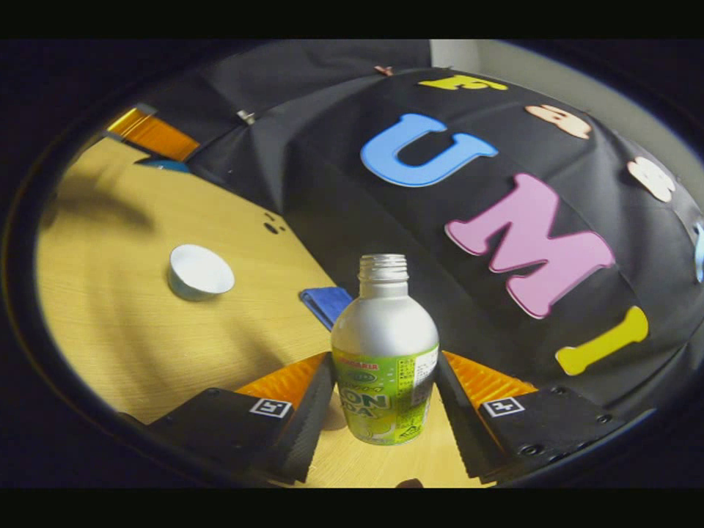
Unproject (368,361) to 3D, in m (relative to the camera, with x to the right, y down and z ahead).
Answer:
(0.007, 0.057, 0.104)

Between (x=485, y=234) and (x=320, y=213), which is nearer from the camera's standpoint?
(x=485, y=234)

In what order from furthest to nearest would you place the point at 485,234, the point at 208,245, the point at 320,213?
the point at 320,213 > the point at 485,234 > the point at 208,245

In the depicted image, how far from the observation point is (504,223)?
424 millimetres

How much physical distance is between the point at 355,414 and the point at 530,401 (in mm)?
108

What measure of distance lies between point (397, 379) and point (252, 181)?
0.742m

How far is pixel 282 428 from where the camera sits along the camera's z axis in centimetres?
5.4

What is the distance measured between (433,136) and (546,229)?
1.380ft

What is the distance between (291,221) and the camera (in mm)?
682

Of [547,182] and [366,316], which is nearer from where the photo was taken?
[366,316]

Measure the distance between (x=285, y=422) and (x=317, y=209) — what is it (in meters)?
0.634

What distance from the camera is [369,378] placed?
4.10 inches

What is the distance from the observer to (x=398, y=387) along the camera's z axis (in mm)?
102

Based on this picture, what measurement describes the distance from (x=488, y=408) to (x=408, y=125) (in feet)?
2.340

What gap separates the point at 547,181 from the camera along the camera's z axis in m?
0.361

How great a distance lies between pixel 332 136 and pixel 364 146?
0.106 m

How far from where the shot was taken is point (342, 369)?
115 mm

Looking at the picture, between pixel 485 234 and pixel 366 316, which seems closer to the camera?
pixel 366 316

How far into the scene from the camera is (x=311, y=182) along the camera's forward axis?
65.0 centimetres

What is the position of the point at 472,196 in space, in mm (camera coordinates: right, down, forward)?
(287, -198, 462)

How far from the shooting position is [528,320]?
15.48 inches

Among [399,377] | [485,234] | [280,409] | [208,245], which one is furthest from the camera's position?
[485,234]

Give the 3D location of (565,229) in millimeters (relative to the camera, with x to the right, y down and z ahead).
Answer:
(528, -120, 345)
